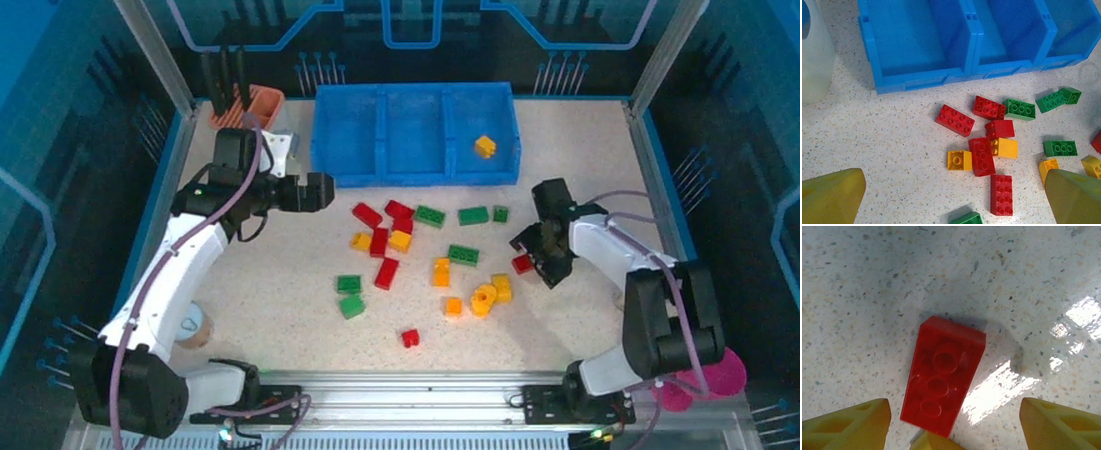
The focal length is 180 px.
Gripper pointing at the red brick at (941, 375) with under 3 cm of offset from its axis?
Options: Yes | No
Yes
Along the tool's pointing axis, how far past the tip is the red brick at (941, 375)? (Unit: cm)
0.9 cm
